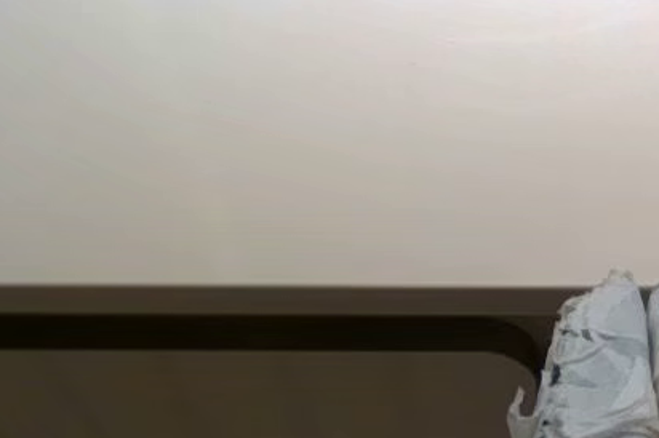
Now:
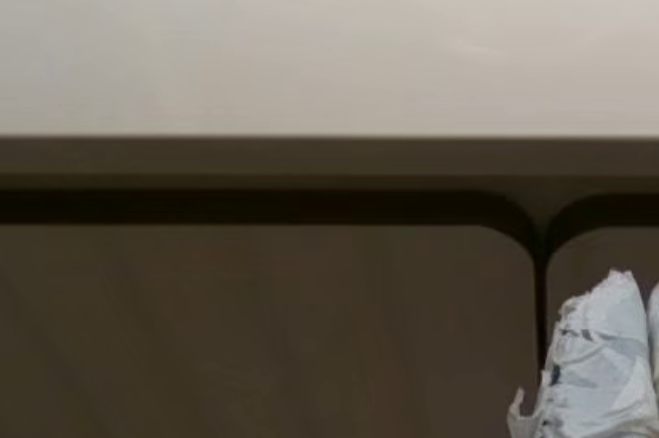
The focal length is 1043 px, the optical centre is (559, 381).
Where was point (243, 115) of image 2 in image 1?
[292, 263]
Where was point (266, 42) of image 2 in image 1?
[308, 193]
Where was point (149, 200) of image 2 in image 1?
[207, 328]
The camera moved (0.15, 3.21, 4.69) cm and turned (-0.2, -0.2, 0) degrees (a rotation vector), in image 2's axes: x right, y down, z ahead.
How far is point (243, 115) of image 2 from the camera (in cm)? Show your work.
In image 1: (292, 263)
Lens distortion: small
Without the rotation = (292, 263) rotated by (0.2, 0.2, 0) degrees = (296, 259)
Parallax in y = 259 - 115 = 144 px
Pixels from centre = 259 - 381 = -122 px
Depth = (focal length × move down - pixels from centre × move ahead) / parallax = (1043 × 3.21 - (-122) × 4.69) / 144 = (3348.03 - (-572.18)) / 144 = 3920.21 / 144 = 27.2 cm
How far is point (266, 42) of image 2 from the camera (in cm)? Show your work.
In image 1: (308, 193)
Lens distortion: small
Without the rotation = (308, 193) rotated by (0.2, 0.2, 0) degrees = (312, 189)
Parallax in y = 189 - 42 = 147 px
Pixels from centre = 189 - 381 = -192 px
Depth = (focal length × move down - pixels from centre × move ahead) / parallax = (1043 × 3.21 - (-192) × 4.69) / 147 = (3348.03 - (-900.48)) / 147 = 4248.51 / 147 = 28.9 cm
